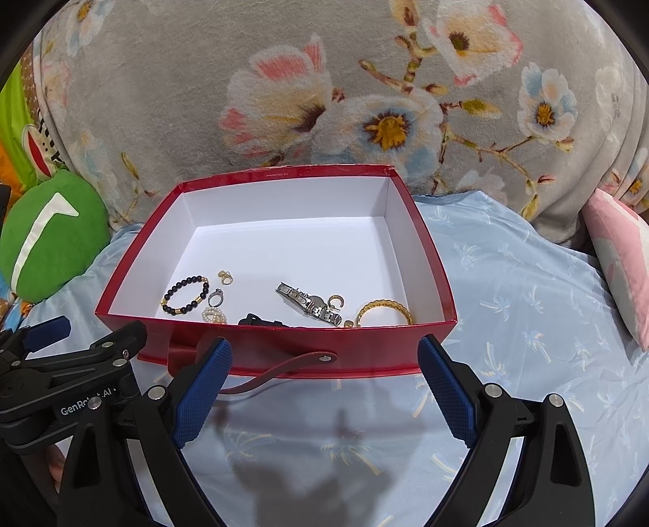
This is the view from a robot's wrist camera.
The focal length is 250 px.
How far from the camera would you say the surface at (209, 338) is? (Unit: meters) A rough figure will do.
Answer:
Approx. 0.17 m
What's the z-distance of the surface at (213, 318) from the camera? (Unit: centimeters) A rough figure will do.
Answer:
Approx. 27 cm
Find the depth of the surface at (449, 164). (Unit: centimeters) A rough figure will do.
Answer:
Approx. 38 cm
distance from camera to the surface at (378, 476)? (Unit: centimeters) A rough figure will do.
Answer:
Approx. 15 cm
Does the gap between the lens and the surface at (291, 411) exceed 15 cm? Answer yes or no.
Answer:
Yes
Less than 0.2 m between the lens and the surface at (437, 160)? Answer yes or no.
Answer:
No
